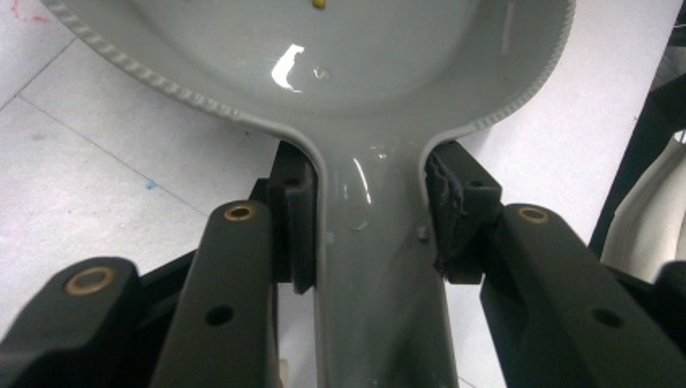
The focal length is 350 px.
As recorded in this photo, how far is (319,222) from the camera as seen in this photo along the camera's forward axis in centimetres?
8.7

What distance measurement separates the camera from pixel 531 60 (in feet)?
0.38

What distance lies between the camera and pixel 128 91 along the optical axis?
0.11 m

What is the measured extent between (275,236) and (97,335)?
39mm

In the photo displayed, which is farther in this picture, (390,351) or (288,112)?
(288,112)

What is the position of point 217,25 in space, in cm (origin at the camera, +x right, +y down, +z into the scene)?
(-3.8, -5.1, 10.5)

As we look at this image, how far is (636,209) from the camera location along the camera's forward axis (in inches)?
11.46

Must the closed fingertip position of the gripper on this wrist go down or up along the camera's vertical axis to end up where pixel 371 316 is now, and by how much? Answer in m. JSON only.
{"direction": "down", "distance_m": 0.033}

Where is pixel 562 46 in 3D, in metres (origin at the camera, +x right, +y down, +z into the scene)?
(0.072, -0.049, 0.115)

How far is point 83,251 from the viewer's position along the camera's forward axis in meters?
0.10

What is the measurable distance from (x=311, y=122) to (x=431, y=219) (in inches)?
1.77

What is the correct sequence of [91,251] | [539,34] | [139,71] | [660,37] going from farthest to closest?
[660,37], [539,34], [91,251], [139,71]

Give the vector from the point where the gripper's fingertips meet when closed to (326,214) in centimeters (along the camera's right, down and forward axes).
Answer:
(-0.9, 1.0, -1.9)

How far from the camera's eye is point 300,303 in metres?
0.11

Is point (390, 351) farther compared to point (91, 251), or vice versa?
point (91, 251)

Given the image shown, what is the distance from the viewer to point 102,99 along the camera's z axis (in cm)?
10.4

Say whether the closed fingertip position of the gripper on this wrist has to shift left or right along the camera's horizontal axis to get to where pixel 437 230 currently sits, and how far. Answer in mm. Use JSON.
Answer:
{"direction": "right", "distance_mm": 19}

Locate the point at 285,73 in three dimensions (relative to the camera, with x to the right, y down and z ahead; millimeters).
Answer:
(-18, -38, 111)

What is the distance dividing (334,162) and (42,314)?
6.5cm

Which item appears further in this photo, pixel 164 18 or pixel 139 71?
pixel 164 18

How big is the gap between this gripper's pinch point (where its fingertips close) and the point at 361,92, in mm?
32

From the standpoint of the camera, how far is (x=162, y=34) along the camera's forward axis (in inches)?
3.92

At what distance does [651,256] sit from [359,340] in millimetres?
296

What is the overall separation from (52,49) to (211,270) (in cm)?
9.2

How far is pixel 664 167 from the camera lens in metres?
0.32

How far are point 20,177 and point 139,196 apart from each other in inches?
1.18

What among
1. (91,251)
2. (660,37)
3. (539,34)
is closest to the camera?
(91,251)
